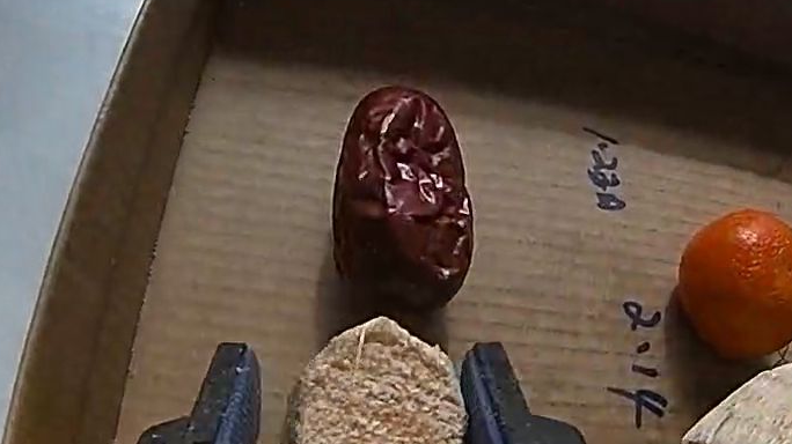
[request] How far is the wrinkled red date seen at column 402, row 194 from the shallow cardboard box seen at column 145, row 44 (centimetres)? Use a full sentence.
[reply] The estimated distance from the shallow cardboard box to the wrinkled red date is 5.2 centimetres.
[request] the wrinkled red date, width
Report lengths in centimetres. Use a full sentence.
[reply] The real width of the wrinkled red date is roughly 2.4 centimetres.
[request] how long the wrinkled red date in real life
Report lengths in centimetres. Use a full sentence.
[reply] Physically, the wrinkled red date is about 4.1 centimetres in length.
